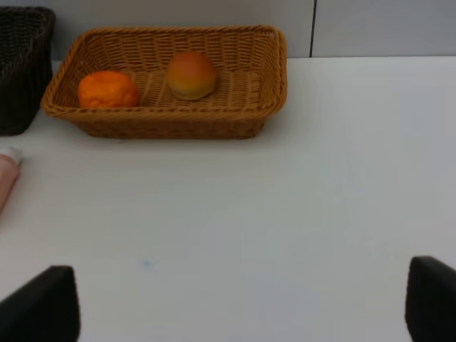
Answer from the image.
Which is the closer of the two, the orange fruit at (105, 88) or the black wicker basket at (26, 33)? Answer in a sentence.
Of the two, the orange fruit at (105, 88) and the black wicker basket at (26, 33), the one nearest the camera is the orange fruit.
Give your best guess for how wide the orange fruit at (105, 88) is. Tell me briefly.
The width of the orange fruit at (105, 88) is 6.8 centimeters.
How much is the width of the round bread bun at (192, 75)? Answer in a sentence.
A gripper closing on the round bread bun at (192, 75) needs an opening of about 6.7 centimeters.
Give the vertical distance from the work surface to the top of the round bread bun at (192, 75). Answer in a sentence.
Measured up from the work surface, the highest point of the round bread bun at (192, 75) is at 6.0 centimeters.
